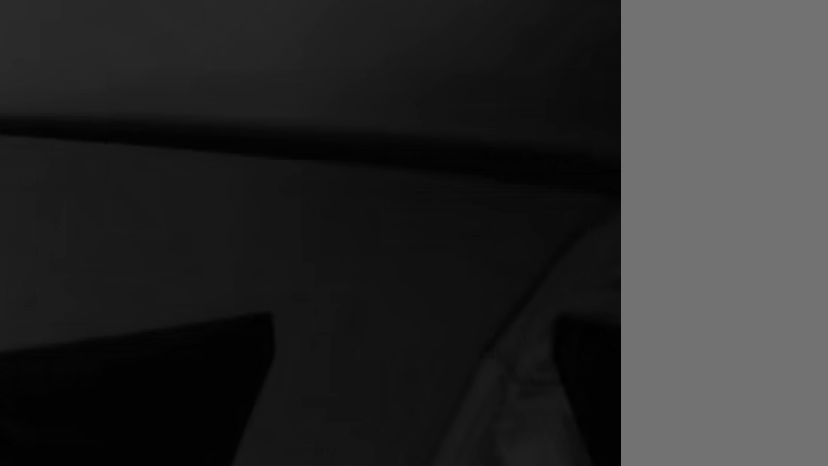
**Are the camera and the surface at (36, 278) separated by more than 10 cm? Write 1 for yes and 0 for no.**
1

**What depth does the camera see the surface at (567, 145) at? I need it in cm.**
Roughly 24.2 cm.

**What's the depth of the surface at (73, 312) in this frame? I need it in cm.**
Maybe 22.3 cm.

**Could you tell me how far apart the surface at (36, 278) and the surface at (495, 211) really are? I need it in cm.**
The distance is about 22.5 cm.

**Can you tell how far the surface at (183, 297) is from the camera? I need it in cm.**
Somewhere near 22.5 cm.

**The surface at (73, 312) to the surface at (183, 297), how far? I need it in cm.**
About 5.6 cm apart.

